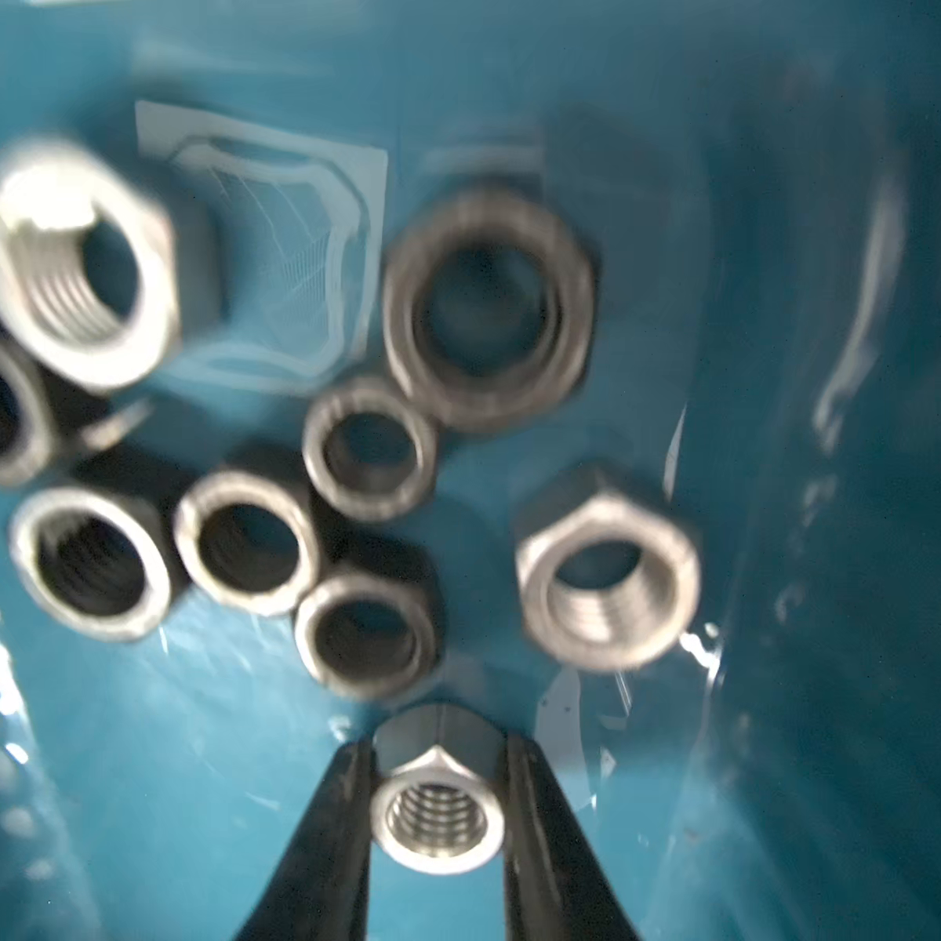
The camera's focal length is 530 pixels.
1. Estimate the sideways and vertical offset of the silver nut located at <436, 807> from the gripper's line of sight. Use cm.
left: 0.2, down: 0.3
